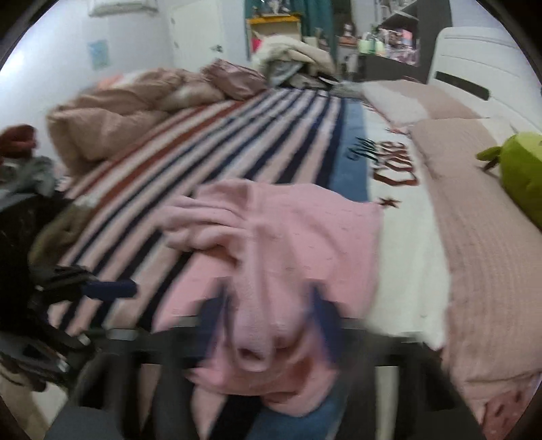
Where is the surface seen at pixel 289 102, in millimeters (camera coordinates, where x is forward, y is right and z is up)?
(745, 99, 534)

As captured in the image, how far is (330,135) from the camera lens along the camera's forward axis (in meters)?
0.478

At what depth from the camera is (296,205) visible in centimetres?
25.4

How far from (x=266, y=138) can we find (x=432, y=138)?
1.375 feet

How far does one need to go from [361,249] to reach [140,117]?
2.625 ft

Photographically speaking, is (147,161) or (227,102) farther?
(227,102)

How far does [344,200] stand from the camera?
25.9 centimetres

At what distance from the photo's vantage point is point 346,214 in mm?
236

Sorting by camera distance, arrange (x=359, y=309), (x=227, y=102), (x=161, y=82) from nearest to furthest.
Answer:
(x=359, y=309), (x=161, y=82), (x=227, y=102)

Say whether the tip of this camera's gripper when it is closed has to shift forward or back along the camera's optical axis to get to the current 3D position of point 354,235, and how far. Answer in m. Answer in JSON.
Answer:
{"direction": "forward", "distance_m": 0.084}

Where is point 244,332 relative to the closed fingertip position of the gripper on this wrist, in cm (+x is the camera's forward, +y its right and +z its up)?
(-1.3, -1.4, -2.5)

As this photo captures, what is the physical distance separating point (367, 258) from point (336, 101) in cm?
84.2

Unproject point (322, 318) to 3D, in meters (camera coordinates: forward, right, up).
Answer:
(0.083, 0.025, -0.038)

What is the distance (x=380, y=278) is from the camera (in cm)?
20.4

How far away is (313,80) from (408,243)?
1684 millimetres

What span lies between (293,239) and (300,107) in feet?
2.179

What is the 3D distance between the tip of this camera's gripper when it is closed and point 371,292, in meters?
0.112

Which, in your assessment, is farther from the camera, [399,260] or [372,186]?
[372,186]

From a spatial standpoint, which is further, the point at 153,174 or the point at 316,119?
the point at 316,119

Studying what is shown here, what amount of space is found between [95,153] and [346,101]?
0.991m

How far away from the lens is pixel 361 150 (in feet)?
1.358

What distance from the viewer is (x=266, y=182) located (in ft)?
1.149

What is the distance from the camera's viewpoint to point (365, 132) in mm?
491

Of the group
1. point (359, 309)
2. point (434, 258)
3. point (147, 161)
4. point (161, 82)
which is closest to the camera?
point (359, 309)

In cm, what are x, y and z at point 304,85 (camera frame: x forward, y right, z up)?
(136.4, 30.7, 117.5)

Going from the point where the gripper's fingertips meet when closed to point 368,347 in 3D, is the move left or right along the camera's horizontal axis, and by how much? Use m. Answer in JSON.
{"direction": "right", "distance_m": 0.035}

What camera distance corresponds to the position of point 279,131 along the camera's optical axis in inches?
20.17
